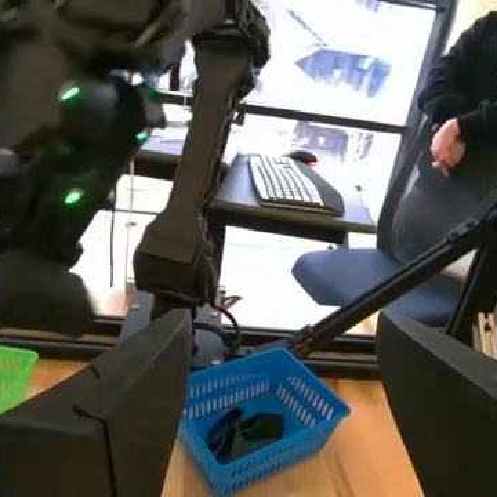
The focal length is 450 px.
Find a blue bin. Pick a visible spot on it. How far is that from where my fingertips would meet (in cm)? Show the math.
Where the fingertips would meet: pixel (283, 331), depth ≈ 11.0 cm
Blue bin: pixel (260, 384), depth ≈ 50.3 cm
Ahead = object depth - fingertip depth = 50.3 - 11.0 = 39.3 cm
Right of the fingertips ≈ 1.1 cm
Down from the fingertips ≈ 12.9 cm
Distance = √(ahead² + right² + down²) = √(39.3² + 1.1² + 12.9²) = 41.4 cm
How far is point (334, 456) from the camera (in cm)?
45.1
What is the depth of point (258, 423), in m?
0.453
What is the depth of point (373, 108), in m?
3.183
